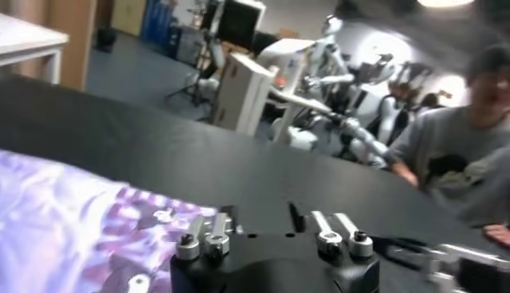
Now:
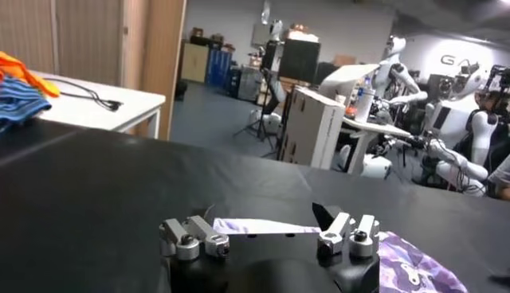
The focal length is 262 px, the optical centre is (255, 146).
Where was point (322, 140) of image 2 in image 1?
[248, 107]
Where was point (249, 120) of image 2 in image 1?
[185, 83]
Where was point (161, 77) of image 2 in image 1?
[73, 15]
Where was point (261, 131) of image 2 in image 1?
[196, 96]
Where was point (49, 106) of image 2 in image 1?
out of view
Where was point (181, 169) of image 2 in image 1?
[54, 111]
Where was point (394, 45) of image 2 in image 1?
[330, 26]
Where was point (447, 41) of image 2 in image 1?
[378, 33]
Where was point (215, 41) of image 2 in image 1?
out of view
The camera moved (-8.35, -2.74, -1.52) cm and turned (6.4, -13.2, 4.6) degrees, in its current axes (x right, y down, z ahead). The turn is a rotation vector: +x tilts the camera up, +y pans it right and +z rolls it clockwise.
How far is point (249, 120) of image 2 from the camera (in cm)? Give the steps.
In image 1: (185, 83)
Lens distortion: small
Without the rotation = (185, 83) rotated by (-6.4, 13.2, -4.6) degrees = (244, 118)
Parallax in x = 244 - 249 = -5 px, too small to triangulate
Depth by eye ≈ 422.3 cm
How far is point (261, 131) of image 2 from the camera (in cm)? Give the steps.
In image 1: (196, 96)
Lens distortion: small
Without the rotation = (196, 96) rotated by (-6.4, 13.2, -4.6) degrees = (255, 129)
Parallax in x = 255 - 261 = -6 px, too small to triangulate
Depth by eye ≈ 368.7 cm
